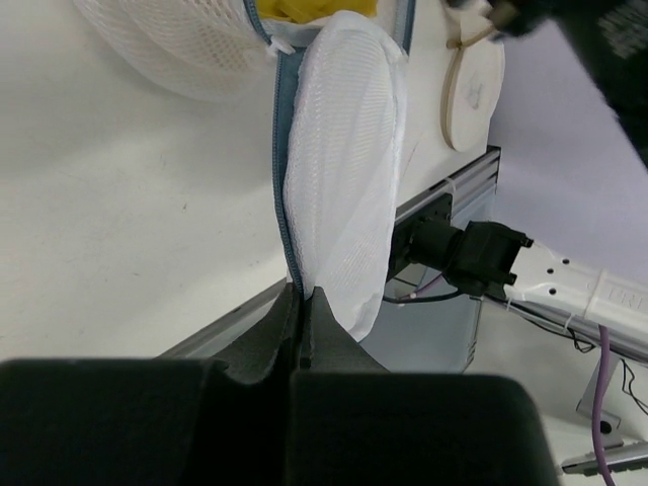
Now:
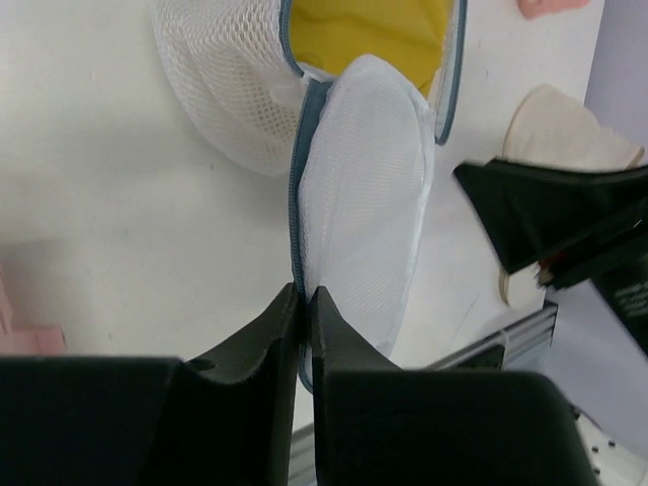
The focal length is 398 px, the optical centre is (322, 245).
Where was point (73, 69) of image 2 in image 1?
out of view
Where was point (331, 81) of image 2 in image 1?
moved
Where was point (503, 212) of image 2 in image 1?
moved
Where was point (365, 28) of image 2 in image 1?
out of view
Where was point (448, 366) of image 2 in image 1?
[395, 219]
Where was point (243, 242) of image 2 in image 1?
[86, 50]
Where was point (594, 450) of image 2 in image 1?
[550, 271]
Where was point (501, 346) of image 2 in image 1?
[448, 195]
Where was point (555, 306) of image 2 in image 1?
[498, 150]
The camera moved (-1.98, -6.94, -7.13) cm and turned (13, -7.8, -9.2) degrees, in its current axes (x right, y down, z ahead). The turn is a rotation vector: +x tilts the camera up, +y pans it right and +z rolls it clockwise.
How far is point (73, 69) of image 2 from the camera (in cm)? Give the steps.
Match in image 1: out of view, so can't triangulate
Depth ~ 23.0 cm
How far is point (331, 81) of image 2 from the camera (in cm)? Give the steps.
Match in image 1: it moved, so can't triangulate
Depth ~ 14.2 cm
